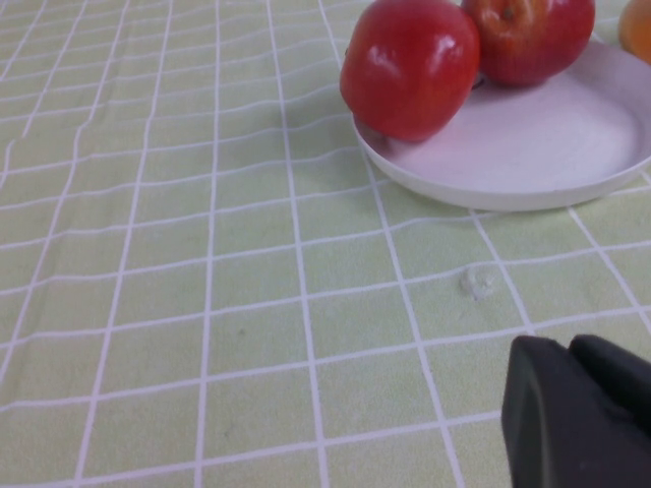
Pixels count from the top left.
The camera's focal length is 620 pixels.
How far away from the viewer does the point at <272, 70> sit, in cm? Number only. 49.7
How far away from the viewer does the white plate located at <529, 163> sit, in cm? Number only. 35.9
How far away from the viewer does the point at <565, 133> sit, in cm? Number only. 37.5
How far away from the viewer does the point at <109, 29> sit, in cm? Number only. 61.1
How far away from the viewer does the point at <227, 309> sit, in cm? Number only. 30.7
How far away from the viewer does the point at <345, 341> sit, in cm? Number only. 28.2
